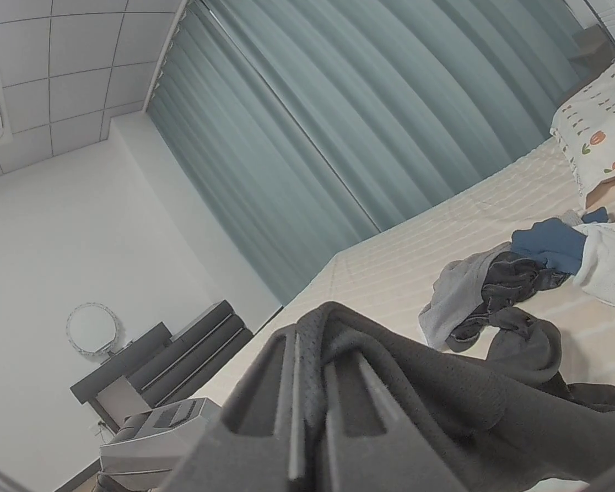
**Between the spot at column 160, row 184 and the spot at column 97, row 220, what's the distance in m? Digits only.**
0.81

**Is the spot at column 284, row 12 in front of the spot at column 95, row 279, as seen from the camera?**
Yes

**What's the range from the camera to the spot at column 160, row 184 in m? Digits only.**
2.82

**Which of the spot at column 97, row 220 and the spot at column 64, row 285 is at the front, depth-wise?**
spot at column 64, row 285

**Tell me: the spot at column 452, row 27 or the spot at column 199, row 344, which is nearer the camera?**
spot at column 452, row 27

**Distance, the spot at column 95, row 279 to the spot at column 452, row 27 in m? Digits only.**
3.54

